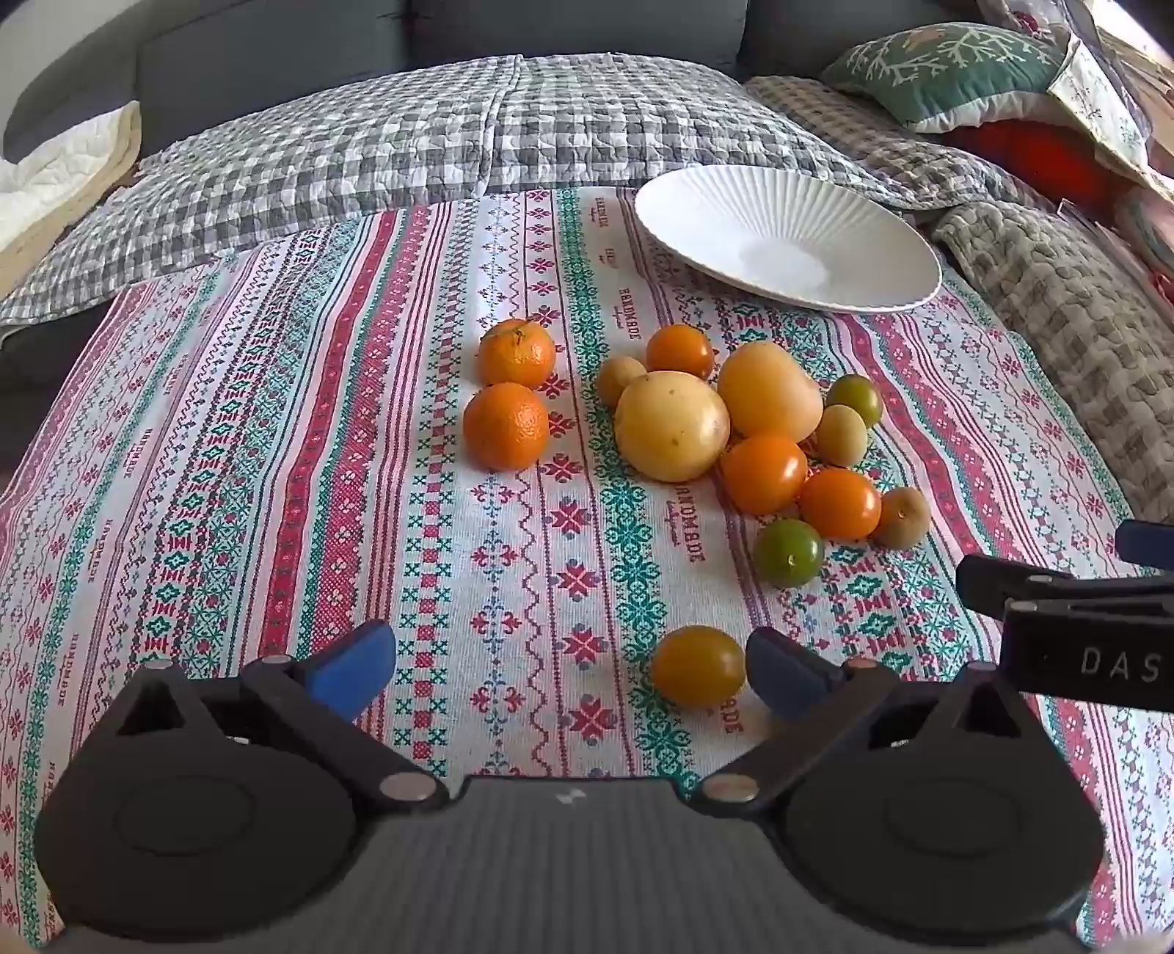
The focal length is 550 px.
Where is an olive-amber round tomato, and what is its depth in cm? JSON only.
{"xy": [698, 664], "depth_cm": 16.8}
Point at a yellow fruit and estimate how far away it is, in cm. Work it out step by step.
Position in the image: (670, 419)
Edge pixels: (619, 400), (721, 451)
Apparent size = sqrt((721 - 619)**2 + (451 - 400)**2) = 114 px
Physical size ~ 4.8 cm
Depth = focal length * physical size / apparent size = 550 * 4.8 / 114 = 23.2 cm
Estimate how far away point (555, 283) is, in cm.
33.0
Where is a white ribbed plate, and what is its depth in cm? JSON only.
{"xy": [776, 233], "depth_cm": 35.6}
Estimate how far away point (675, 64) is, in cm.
62.9
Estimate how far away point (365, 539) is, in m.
0.22
